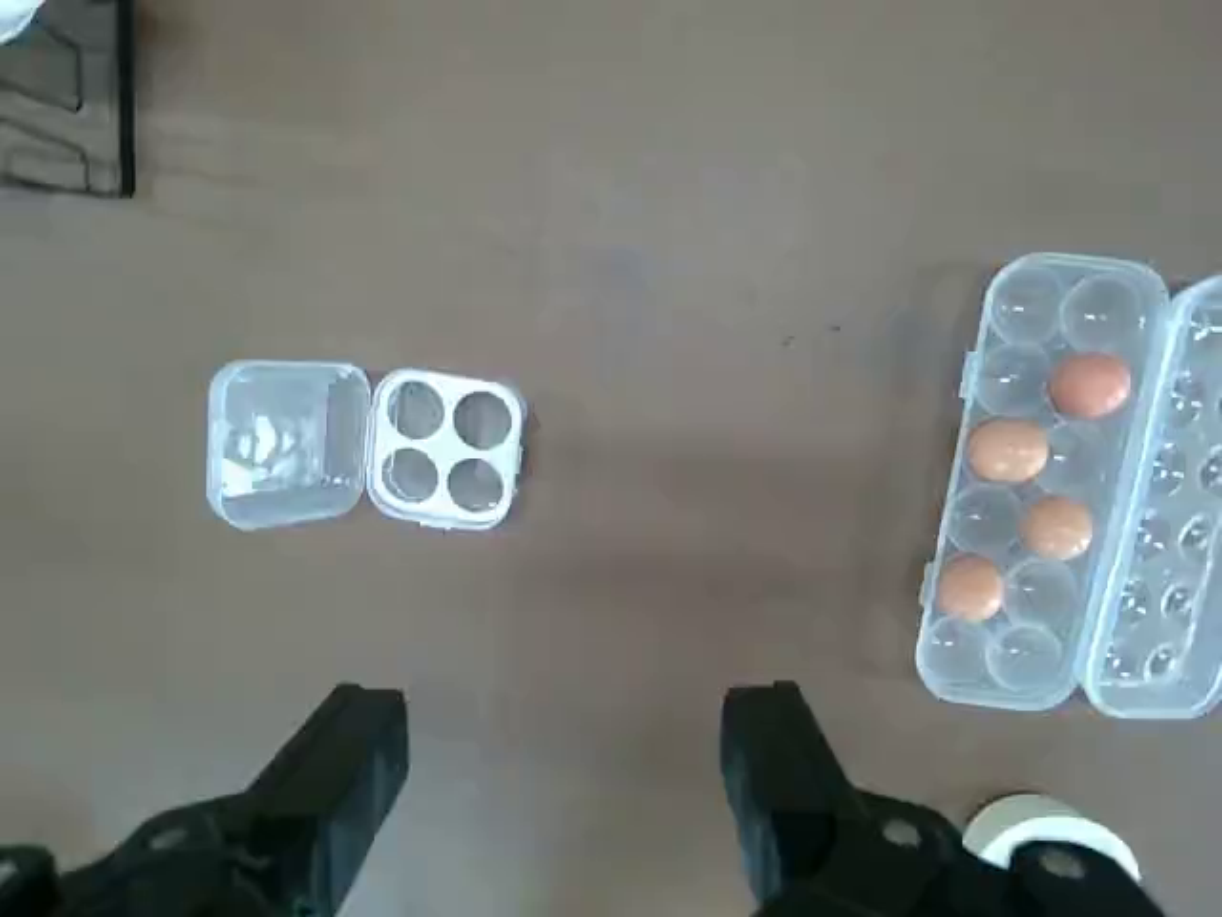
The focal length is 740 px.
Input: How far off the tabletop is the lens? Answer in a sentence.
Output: The camera is 523 millimeters above the tabletop.
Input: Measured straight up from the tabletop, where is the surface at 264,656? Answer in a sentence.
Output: Relative to the tabletop, the height of the surface at 264,656 is 0 millimeters.
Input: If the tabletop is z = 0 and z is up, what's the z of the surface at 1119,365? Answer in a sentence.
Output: Measured up from the tabletop, the surface at 1119,365 is at 48 millimeters.
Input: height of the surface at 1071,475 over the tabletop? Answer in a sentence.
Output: Measured up from the tabletop, the surface at 1071,475 is at 17 millimeters.
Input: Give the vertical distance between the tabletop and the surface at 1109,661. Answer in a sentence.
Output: Measured up from the tabletop, the surface at 1109,661 is at 21 millimeters.
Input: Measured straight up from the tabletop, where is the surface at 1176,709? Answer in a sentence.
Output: The surface at 1176,709 is 16 millimeters above the tabletop.
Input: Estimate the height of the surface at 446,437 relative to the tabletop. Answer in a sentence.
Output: Measured up from the tabletop, the surface at 446,437 is at 30 millimeters.
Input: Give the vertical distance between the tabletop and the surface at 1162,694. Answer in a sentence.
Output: Measured up from the tabletop, the surface at 1162,694 is at 15 millimeters.
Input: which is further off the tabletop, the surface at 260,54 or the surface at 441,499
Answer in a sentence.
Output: The one that's higher is the surface at 441,499.
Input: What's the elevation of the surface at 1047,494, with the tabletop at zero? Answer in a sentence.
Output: Relative to the tabletop, the height of the surface at 1047,494 is 25 millimeters.
